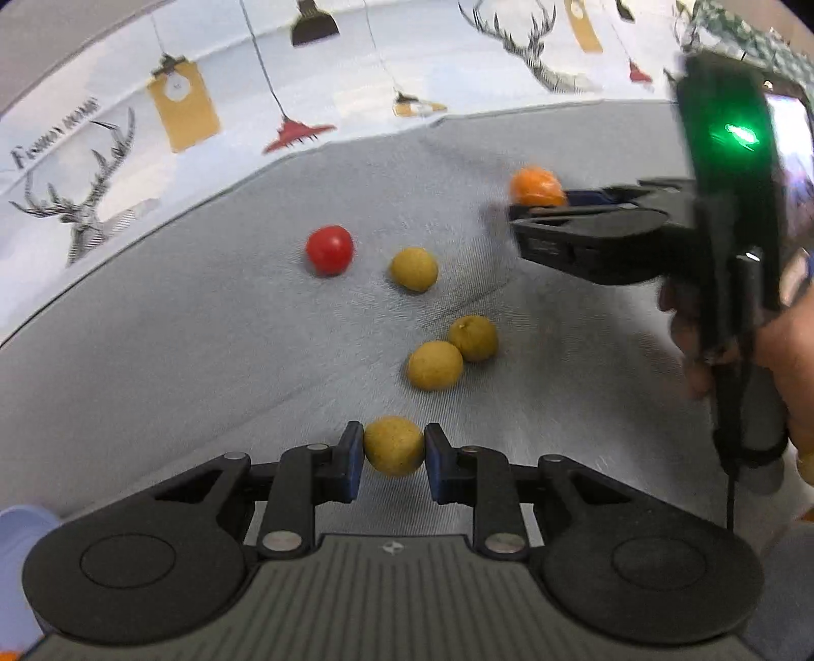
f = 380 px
Prompt: Estimate the red tomato at pixel (329, 248)'s real width, not how big it looks in the image.
Response: 2.9 centimetres.

Prompt: How far away does the red tomato at pixel (329, 248) sit from the point where this was shot?
Response: 22.2 centimetres.

